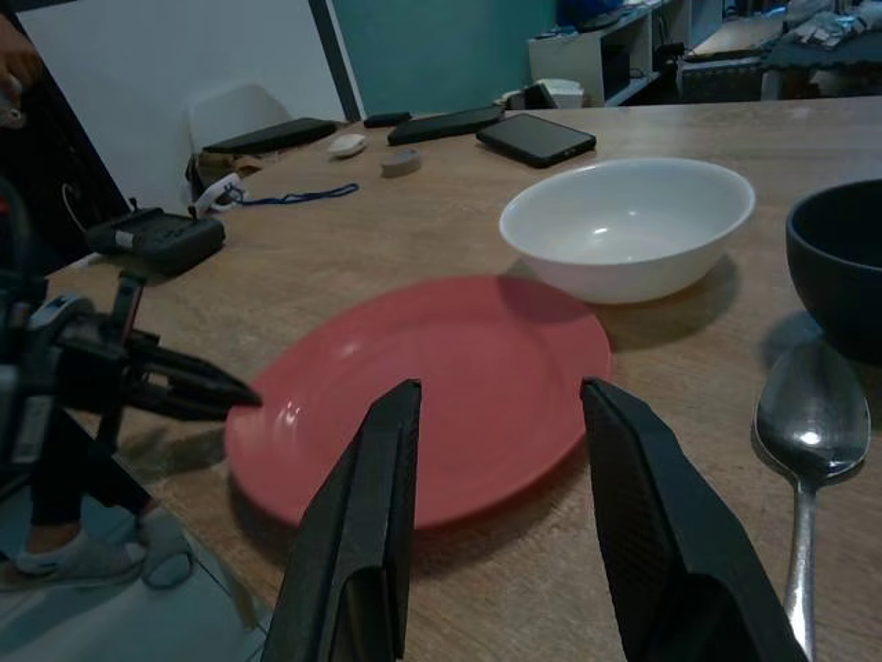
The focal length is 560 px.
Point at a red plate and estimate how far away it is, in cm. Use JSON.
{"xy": [500, 350], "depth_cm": 32.4}
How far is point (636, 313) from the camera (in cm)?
32.9
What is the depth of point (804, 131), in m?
0.49
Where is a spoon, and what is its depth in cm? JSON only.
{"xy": [813, 413], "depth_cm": 21.8}
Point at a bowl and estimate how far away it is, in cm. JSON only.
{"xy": [626, 231], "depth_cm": 38.1}
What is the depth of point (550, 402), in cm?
27.9
